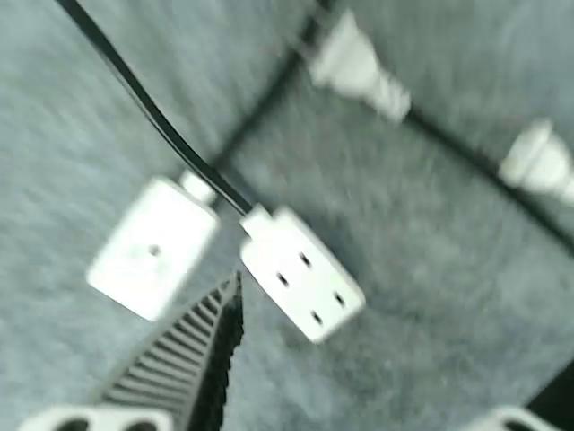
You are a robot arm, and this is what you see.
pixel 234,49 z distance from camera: 16 cm
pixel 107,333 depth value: 18 cm
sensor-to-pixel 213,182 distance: 16 cm
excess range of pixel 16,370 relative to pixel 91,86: 3 cm
